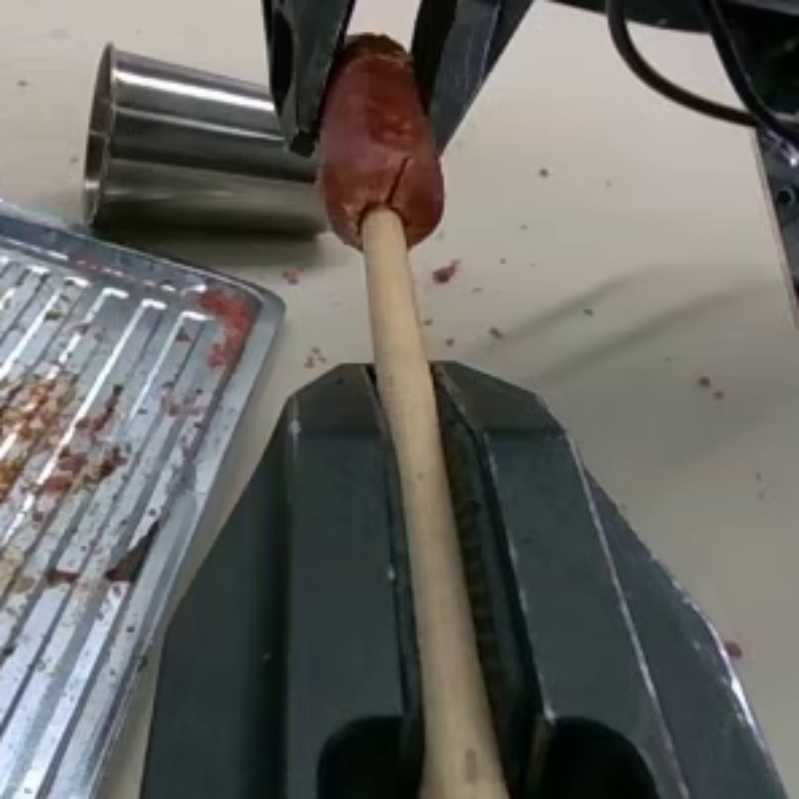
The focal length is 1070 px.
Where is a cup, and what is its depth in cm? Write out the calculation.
Location: (195, 149)
Edges: (204, 223), (211, 73)
Size in the image = √((211 − 204)² + (223 − 73)²) = 150 px
True size ≈ 5.0 cm
Depth = focal length × true size / size in the image = 1070 × 5.0 / 150 = 35.7 cm
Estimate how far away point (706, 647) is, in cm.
6.5
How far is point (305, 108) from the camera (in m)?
0.164
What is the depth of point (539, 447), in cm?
7.7
